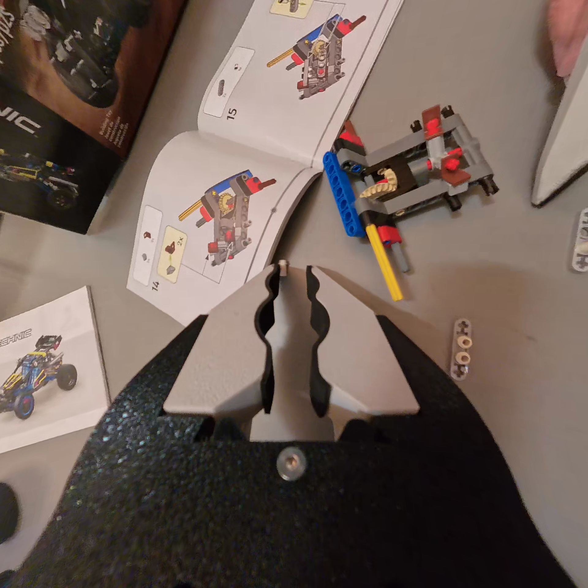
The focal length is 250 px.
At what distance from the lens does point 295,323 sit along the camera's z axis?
0.504ft

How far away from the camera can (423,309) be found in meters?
0.136

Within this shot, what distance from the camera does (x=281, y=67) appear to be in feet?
0.556

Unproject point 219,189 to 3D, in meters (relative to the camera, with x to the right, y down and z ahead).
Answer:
(-0.046, -0.064, 0.151)

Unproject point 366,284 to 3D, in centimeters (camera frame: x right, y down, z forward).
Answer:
(4.3, -0.6, 14.5)

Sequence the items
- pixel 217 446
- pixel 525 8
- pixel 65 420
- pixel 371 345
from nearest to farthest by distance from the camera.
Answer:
pixel 217 446 → pixel 371 345 → pixel 525 8 → pixel 65 420

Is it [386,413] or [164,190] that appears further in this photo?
[164,190]

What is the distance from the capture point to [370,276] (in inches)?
5.71

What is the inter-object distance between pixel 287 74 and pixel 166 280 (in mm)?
163

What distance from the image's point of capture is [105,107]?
17.2 cm

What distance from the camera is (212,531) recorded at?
4.1 cm

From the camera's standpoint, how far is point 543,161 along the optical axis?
0.376ft

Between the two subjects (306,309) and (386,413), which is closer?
(386,413)

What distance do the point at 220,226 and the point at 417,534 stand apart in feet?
0.496

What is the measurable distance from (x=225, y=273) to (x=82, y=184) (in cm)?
13.4

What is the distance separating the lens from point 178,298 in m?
0.169

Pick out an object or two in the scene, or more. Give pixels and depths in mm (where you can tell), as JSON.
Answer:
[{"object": "open instruction booklet", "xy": [254, 153], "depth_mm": 164}, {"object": "small pale pin", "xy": [282, 267]}, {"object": "leaflet", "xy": [47, 366], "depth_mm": 196}, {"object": "part-built model", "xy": [410, 177], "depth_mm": 130}]

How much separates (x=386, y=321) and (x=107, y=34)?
244mm
